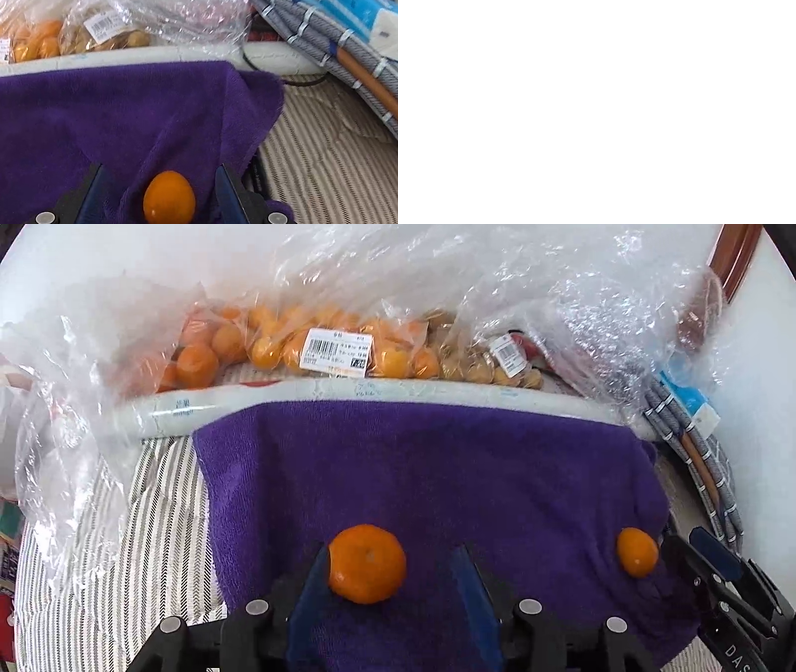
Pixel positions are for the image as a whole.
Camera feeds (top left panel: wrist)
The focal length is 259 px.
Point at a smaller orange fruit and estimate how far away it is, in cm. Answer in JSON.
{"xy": [169, 200], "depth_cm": 14.1}
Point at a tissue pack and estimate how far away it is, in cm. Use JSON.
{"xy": [370, 18], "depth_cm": 20.5}
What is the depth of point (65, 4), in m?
0.308
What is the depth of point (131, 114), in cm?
22.1
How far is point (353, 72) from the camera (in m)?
0.186
